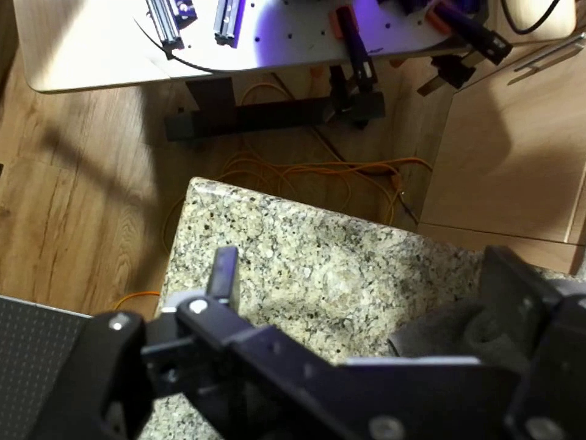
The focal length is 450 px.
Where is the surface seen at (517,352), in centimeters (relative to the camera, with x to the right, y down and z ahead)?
(26.4, 15.6, 53.3)

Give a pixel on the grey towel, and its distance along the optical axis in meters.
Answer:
[430, 333], 0.593 meters

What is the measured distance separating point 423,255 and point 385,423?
0.56 meters

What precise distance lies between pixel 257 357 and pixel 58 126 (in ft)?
5.04

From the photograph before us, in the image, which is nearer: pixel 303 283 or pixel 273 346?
pixel 273 346

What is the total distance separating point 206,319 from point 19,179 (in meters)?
1.54

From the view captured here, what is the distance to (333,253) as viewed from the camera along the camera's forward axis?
1.959 feet

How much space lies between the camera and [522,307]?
0.449ft

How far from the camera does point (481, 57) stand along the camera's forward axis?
1.913 feet

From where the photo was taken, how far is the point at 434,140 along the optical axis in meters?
1.49

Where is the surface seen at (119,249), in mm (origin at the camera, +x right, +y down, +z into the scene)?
(-556, 95, 1418)

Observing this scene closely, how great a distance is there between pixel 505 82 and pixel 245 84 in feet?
2.48

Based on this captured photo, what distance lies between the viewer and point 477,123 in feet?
3.92

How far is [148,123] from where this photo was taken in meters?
1.41

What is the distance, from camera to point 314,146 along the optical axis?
145.3cm

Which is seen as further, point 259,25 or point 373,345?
point 373,345

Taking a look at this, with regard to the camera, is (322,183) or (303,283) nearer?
(303,283)

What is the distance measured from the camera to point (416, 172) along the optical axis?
4.862ft
